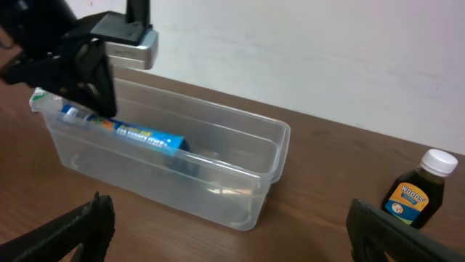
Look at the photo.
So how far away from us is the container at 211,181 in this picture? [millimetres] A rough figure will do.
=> About 239 millimetres.
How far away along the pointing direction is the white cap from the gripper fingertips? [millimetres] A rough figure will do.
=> About 157 millimetres.
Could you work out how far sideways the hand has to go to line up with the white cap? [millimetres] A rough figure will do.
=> 238 millimetres to the right.
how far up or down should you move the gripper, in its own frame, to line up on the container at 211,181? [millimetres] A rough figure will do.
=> 76 millimetres down.
